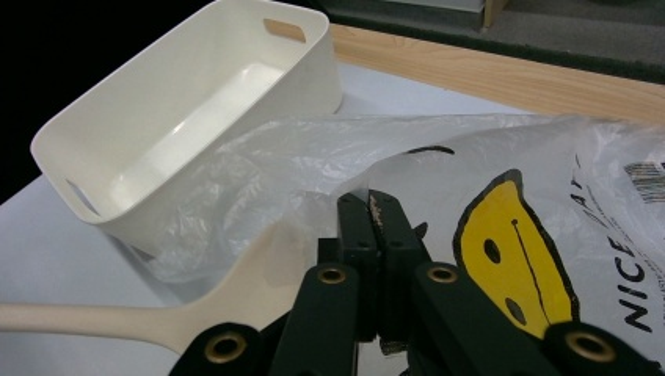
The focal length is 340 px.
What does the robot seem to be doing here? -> Handling a plastic bag
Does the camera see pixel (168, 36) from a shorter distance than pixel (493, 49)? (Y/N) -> Y
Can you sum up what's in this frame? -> A black gripper is over a table holding a clear printed plastic bag, a pale utensil with a long handle and an empty white bin with handle cutouts.
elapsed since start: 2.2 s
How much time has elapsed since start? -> 2.2 s
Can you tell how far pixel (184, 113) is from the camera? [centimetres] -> Close to 44.0 cm.
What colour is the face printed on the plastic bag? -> Yellow with black lines
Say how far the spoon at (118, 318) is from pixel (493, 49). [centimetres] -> Approximately 145.0 cm.
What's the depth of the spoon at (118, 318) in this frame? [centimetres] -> 15.5 cm, roughly.
